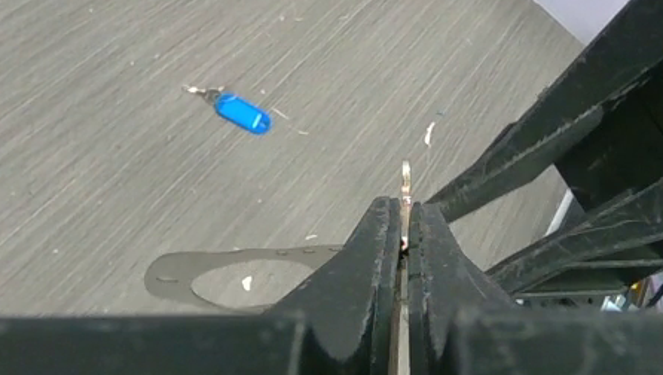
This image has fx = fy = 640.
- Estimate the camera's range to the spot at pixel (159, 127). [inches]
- 20.7 in
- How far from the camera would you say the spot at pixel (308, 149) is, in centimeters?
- 56.6 cm
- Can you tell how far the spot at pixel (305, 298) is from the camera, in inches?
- 3.6 in
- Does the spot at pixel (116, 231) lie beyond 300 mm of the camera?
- Yes
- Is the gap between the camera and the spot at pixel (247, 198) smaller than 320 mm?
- No
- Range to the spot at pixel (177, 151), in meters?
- 0.523 m
